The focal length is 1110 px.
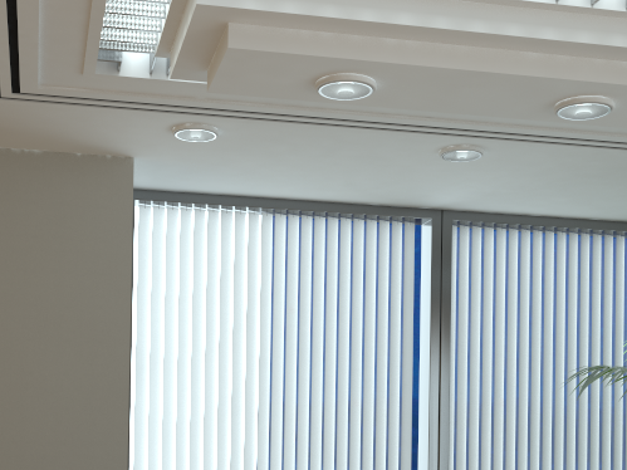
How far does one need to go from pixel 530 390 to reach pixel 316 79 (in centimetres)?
350

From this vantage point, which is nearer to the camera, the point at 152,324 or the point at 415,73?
the point at 415,73

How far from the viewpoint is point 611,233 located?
23.9 ft

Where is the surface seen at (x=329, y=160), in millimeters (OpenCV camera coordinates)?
(81, -375, 5902)

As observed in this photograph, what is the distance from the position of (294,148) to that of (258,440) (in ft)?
5.95

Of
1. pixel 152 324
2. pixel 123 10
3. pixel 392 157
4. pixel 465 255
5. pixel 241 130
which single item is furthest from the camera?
pixel 465 255

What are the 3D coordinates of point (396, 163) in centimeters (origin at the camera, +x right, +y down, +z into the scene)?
(43, -36, 597)

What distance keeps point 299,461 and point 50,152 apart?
2293 millimetres

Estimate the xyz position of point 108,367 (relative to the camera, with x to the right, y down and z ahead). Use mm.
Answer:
(-1048, 668, 5618)

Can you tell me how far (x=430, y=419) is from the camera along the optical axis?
263 inches

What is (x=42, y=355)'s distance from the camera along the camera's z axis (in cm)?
555

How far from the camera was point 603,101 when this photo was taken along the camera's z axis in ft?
14.3

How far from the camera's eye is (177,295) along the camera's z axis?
21.6 ft

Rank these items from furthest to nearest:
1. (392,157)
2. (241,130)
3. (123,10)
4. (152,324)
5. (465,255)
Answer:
1. (465,255)
2. (152,324)
3. (392,157)
4. (241,130)
5. (123,10)

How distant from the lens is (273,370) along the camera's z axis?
6.59 meters

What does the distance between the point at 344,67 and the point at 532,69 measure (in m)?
0.67

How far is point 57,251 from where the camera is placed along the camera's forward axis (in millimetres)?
5671

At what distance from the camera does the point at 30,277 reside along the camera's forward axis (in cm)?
561

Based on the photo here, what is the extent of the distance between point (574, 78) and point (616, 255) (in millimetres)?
3324

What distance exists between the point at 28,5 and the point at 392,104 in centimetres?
140

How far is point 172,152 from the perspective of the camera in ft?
19.0

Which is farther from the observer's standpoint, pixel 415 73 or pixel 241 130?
pixel 241 130

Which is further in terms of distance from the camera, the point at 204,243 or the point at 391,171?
the point at 204,243
